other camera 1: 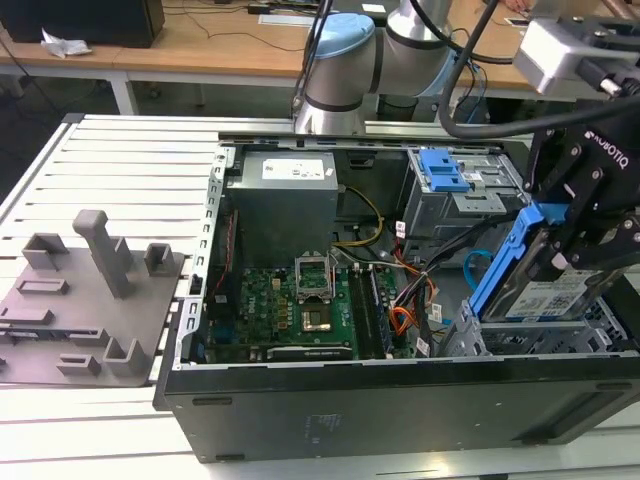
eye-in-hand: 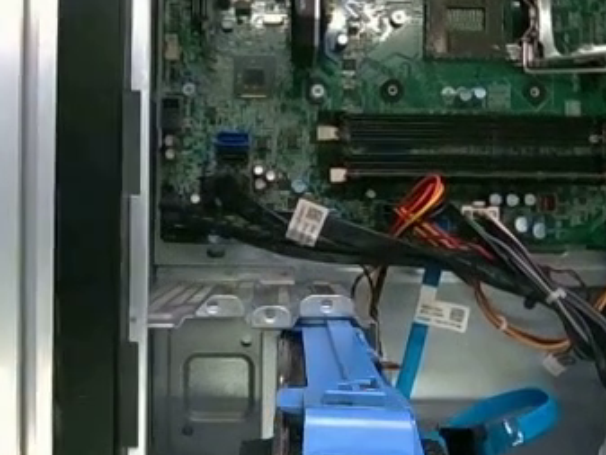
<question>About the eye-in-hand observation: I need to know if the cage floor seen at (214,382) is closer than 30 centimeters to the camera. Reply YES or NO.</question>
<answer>NO</answer>
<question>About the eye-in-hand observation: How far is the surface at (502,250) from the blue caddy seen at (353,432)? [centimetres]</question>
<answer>22.1 centimeters</answer>
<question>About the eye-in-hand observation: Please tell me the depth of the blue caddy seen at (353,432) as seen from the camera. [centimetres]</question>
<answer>11.6 centimeters</answer>
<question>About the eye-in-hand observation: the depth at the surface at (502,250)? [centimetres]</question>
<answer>32.1 centimeters</answer>
